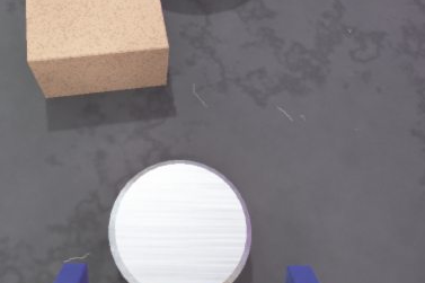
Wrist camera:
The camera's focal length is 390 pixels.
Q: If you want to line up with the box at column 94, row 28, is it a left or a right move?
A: left
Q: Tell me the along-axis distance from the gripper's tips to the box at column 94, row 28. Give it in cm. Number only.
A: 11.9
